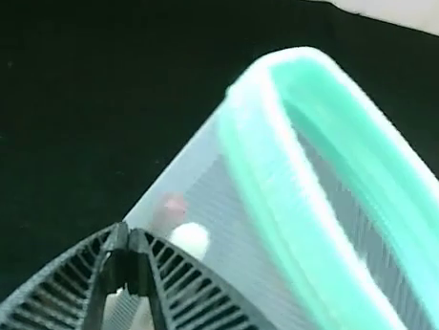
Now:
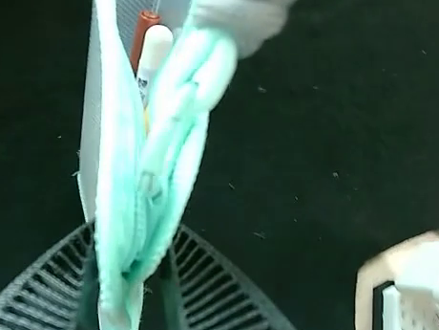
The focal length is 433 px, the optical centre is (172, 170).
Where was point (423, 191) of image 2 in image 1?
out of view
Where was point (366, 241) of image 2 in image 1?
out of view
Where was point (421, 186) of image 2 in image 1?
out of view
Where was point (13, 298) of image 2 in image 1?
on the gripper
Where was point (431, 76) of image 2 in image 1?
out of view
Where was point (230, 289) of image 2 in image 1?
on the gripper
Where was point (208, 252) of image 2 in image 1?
on the gripper
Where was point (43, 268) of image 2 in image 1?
on the gripper
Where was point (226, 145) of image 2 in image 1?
out of view
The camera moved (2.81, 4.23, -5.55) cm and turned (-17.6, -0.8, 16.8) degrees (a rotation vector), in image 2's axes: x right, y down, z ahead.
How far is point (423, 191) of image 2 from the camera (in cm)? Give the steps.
Same point in image 1: out of view, so can't triangulate
Depth ~ 27.9 cm
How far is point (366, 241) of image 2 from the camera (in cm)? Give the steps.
Same point in image 1: out of view, so can't triangulate
Depth ~ 28.4 cm
